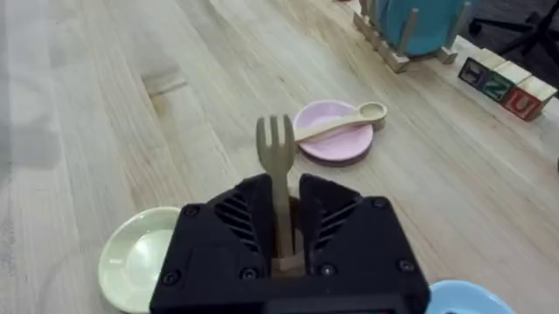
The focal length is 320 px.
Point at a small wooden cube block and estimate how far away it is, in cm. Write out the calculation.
Location: (527, 99)
Opposite edges: (516, 86), (542, 107)
Span in the image = sqrt((542 - 516)^2 + (107 - 86)^2) = 33 px
True span: about 3.2 cm
Distance = focal length * true span / span in the image = 320 * 3.2 / 33 = 31.0 cm
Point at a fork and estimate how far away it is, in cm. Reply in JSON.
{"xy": [276, 155], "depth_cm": 20.0}
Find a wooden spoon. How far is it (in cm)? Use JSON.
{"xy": [369, 113], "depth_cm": 32.5}
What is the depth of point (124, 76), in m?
0.378
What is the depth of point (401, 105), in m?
0.353
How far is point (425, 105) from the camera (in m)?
0.354
